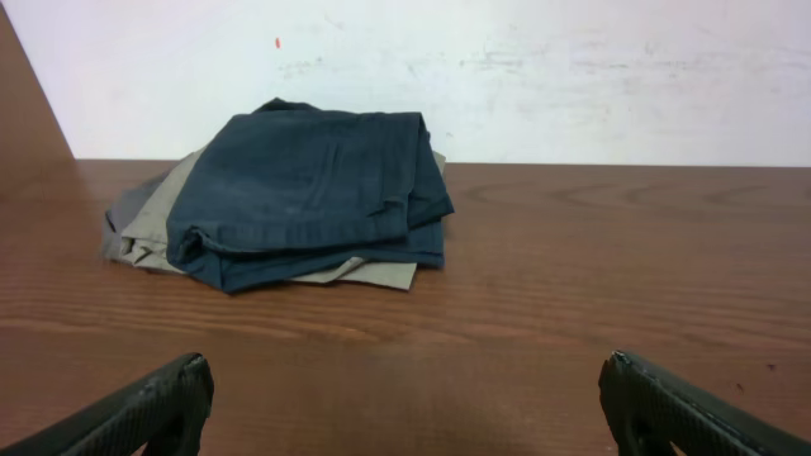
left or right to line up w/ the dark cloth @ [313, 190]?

Left, I think.

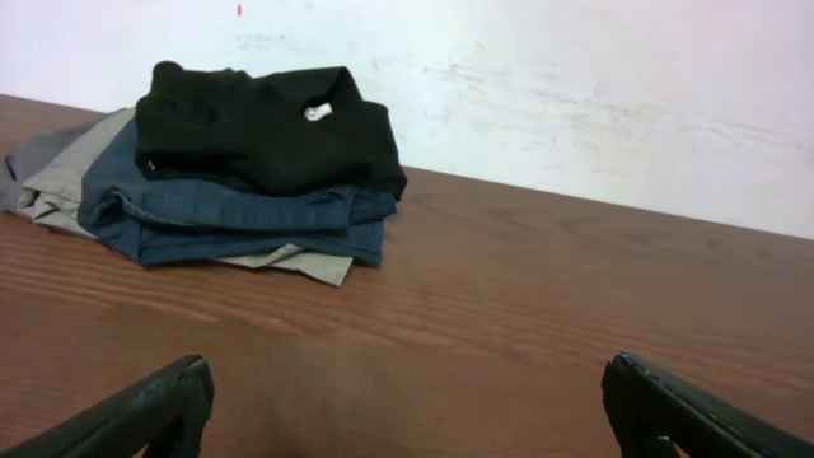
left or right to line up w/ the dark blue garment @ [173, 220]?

Left, I think.

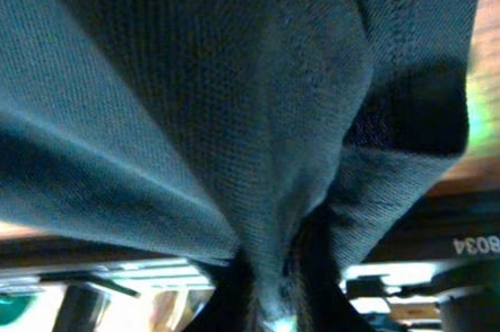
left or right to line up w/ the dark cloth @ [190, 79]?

Left, I think.

